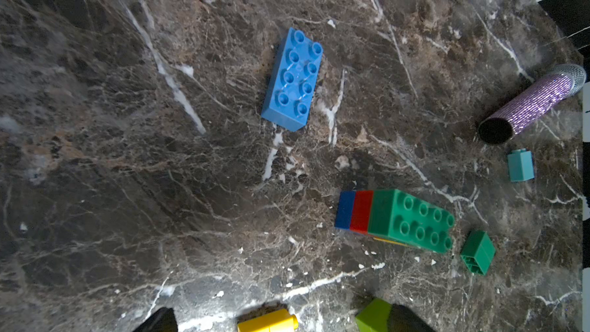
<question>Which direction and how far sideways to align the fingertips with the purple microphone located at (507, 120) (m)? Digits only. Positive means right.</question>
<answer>+0.281</answer>
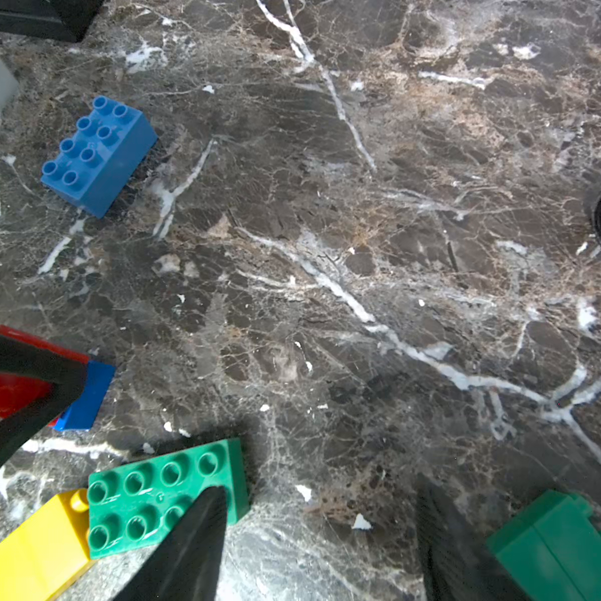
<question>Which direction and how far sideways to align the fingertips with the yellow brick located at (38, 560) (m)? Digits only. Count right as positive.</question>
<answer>-0.123</answer>
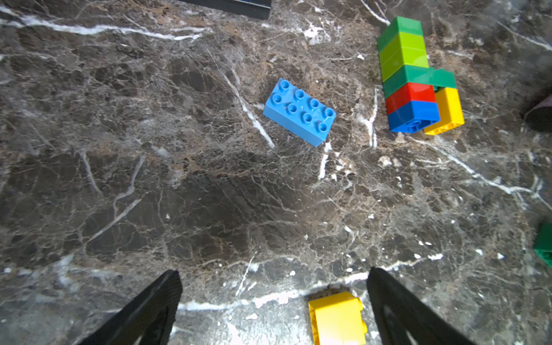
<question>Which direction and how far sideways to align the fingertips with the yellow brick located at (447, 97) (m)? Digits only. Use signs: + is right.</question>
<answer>+0.187</answer>
